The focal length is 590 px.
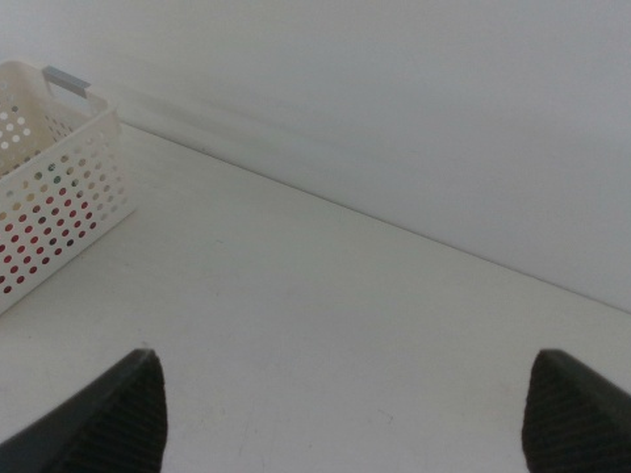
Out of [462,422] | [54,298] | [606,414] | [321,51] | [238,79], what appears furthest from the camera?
[238,79]

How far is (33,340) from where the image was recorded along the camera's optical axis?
57.4 cm

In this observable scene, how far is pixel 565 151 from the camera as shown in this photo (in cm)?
51.0

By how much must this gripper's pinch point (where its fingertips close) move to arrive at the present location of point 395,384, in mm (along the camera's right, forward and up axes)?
(67, 419, -101)

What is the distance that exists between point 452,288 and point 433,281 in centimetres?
2.1

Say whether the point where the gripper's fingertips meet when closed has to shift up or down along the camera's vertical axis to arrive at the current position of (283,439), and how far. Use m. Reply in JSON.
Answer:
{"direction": "down", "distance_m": 0.139}

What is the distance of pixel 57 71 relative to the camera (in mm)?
643

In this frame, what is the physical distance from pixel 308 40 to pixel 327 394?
13.09 inches

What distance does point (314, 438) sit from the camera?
502 mm

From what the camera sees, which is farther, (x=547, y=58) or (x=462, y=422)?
(x=462, y=422)

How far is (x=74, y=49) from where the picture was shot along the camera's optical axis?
0.775 metres

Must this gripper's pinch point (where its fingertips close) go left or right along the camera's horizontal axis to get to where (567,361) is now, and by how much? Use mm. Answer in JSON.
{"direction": "right", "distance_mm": 41}

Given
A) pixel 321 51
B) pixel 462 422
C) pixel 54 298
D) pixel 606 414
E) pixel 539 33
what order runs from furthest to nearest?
pixel 54 298
pixel 321 51
pixel 462 422
pixel 539 33
pixel 606 414

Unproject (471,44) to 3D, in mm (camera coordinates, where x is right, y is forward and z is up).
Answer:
(127, 490, 157)

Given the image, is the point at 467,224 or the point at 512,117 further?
the point at 467,224

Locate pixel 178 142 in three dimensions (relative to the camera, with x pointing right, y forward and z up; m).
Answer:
(-0.184, 0.793, 0.126)

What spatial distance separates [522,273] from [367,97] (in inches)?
9.66

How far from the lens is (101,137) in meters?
0.597

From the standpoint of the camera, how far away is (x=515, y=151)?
53.5 cm

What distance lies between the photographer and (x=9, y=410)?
52.1 cm

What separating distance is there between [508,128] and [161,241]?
38.5 centimetres

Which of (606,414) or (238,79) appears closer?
(606,414)

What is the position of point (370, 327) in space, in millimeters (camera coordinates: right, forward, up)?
(53, 582, -89)

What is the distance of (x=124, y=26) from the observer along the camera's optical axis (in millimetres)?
695

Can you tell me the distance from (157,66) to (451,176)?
0.375 metres

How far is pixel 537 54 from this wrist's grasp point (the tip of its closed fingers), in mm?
424

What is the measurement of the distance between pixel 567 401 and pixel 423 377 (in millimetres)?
456
